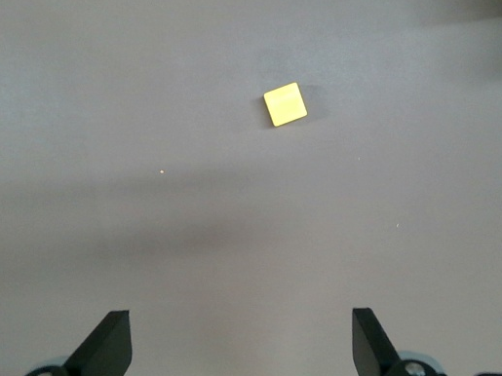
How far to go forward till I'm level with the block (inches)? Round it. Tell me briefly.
I'd say 15 inches.
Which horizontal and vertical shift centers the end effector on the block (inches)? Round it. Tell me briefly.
Needs 2 inches to the right and 5 inches up to point at the block.
